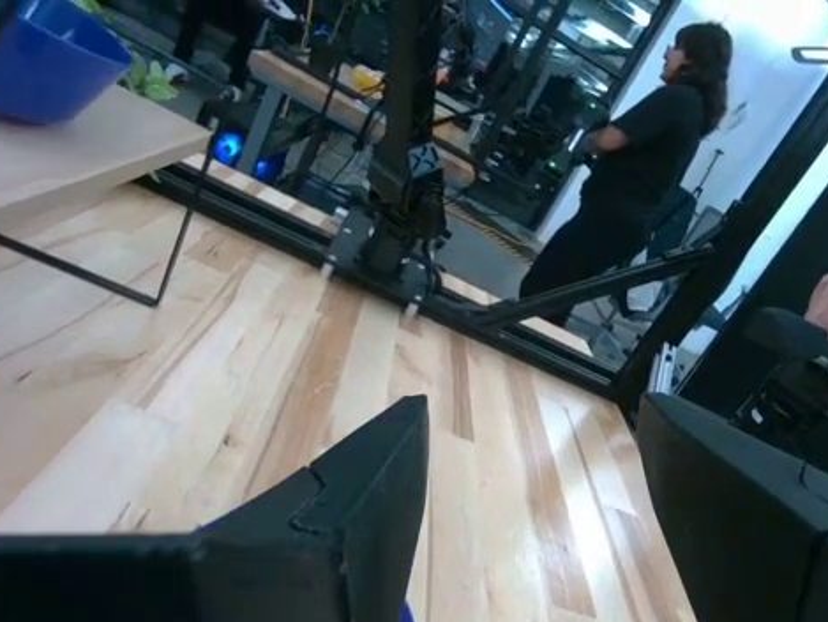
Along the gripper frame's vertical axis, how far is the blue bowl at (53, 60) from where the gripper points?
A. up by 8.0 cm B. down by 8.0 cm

A.

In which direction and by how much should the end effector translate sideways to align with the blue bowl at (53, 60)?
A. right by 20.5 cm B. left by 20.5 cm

B.

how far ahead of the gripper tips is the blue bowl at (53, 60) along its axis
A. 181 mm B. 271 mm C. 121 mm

A.

